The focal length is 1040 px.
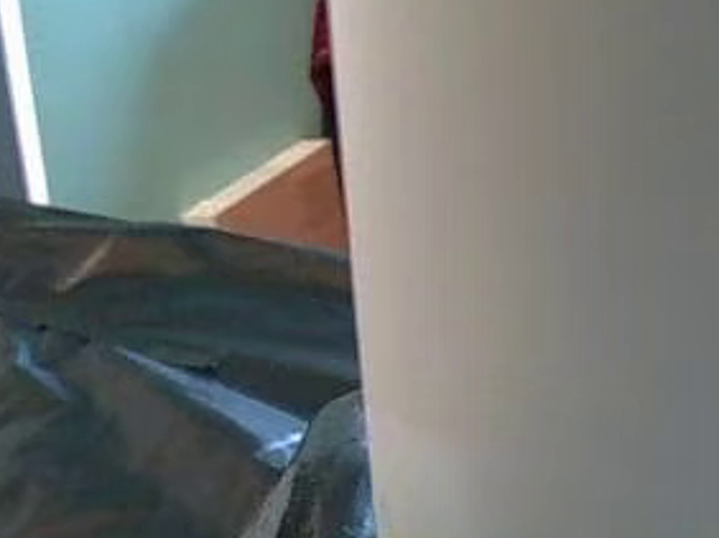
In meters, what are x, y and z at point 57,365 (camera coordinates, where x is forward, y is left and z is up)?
(0.622, 0.171, -0.056)

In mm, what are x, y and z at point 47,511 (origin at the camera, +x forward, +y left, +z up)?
(501, 144, -113)

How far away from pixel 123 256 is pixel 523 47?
0.719 m

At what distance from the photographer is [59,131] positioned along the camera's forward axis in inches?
37.03

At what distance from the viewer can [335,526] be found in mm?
67

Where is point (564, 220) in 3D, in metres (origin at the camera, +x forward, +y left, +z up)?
(0.053, -0.011, 0.003)

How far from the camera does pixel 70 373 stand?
61.1cm

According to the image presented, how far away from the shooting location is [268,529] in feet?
0.227

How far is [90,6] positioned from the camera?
3.151 feet

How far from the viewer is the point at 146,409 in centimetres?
56.8

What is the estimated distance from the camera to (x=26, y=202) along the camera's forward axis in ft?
2.792

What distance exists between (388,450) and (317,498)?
0.038ft

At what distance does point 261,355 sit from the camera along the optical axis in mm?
608

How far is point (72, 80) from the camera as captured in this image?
0.949 metres
